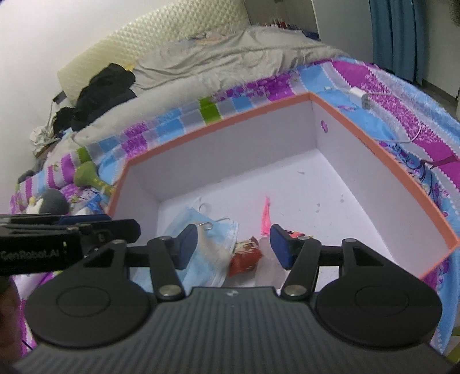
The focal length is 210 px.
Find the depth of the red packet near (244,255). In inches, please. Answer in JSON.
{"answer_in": 9.4}
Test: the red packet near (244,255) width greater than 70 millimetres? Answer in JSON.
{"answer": false}
